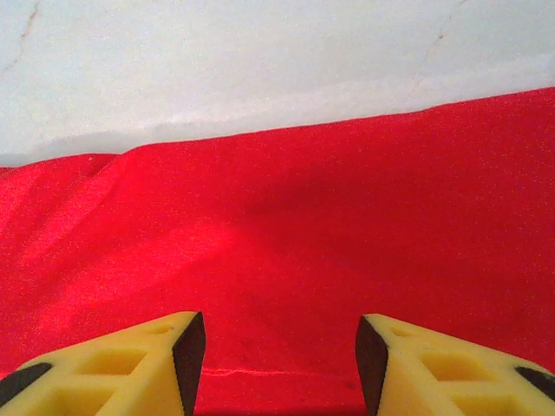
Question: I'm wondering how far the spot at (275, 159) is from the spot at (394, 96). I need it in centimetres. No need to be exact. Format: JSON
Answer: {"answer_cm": 5}

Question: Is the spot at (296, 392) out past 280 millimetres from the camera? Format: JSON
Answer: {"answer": false}

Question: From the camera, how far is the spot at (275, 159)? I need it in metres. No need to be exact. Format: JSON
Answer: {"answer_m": 0.13}

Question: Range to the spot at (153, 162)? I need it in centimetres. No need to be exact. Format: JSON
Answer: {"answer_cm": 15}

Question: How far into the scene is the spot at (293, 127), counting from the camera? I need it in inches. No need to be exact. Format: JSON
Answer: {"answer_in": 5}

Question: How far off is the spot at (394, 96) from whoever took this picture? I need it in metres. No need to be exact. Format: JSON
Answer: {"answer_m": 0.12}

